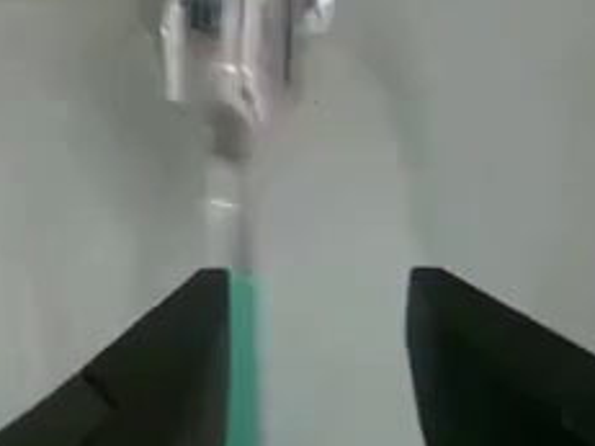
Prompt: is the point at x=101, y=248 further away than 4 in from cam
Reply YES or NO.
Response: YES.

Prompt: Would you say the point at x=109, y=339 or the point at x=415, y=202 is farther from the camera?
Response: point at x=415, y=202

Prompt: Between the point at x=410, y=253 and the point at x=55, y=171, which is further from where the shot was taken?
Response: point at x=410, y=253

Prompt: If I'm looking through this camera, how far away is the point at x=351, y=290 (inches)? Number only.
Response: 7.8

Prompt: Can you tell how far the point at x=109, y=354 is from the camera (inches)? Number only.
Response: 3.1

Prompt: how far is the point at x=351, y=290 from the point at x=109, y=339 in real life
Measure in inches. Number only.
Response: 2.3

